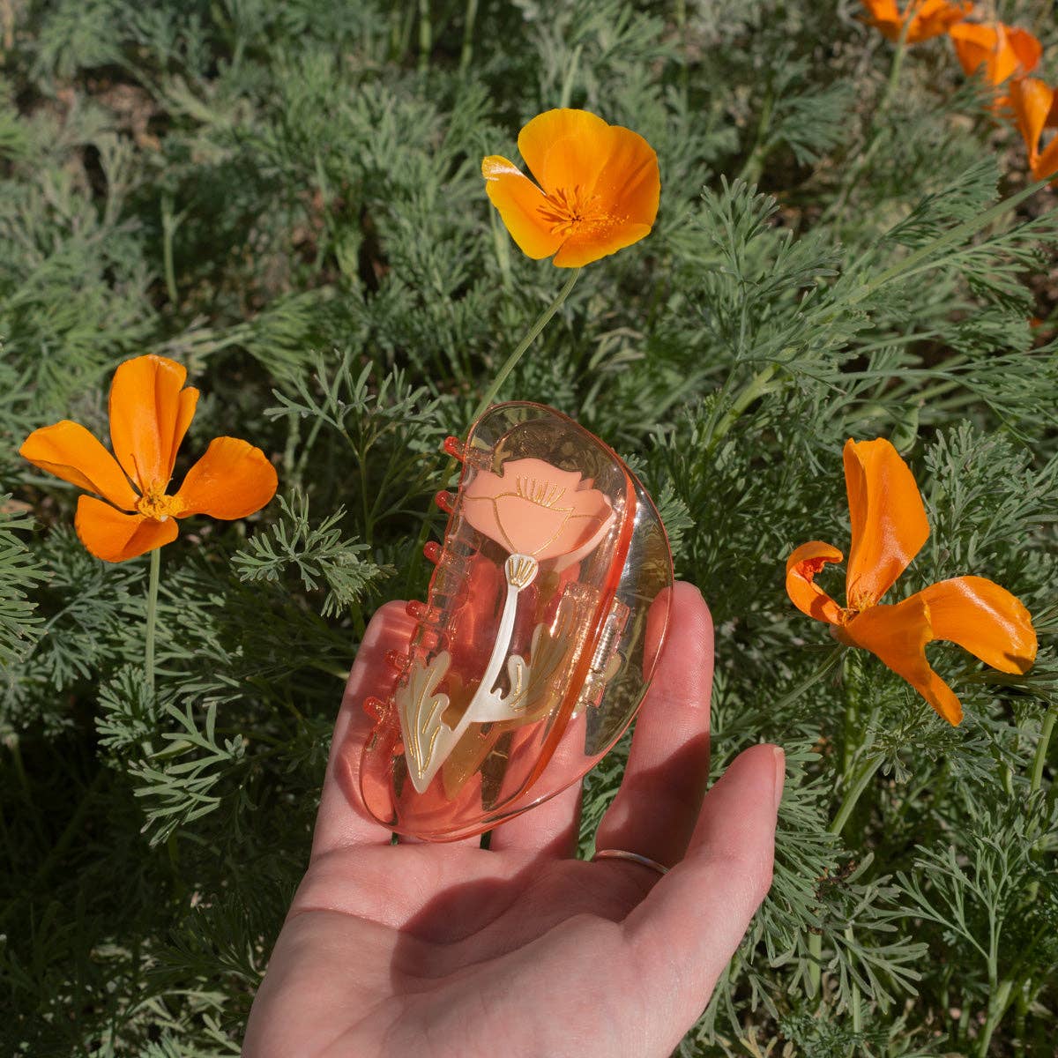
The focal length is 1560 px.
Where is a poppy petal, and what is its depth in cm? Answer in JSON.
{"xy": [879, 519], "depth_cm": 37.9}
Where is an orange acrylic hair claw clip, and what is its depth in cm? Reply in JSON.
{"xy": [522, 630], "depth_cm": 38.7}
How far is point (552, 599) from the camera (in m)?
0.386
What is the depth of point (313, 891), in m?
0.373
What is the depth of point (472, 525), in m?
0.399
